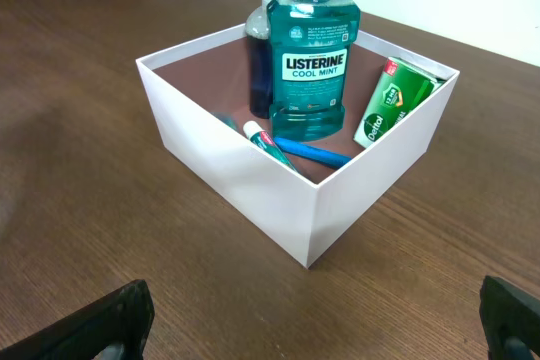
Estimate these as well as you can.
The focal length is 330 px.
Based on this wrist cam shot, is the blue handle left of where the TCP is now?
no
Q: lateral offset of the box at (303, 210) from the end effector's fingertips. In mm, please.
To line the gripper up with the box, it needs to move 3 mm to the left.
Would the blue handle remain out ahead of the end effector after it moves 400 mm forward?
no
In the wrist camera image, does the gripper need to move up or down to point straight at the teal bottle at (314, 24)?
To point right at the teal bottle, the image-frame shift for the gripper is up.
How far across, left or right, is the teal bottle from the jaws (mm)?
For the fingers to line up with the teal bottle, the hand should shift 4 mm to the right.
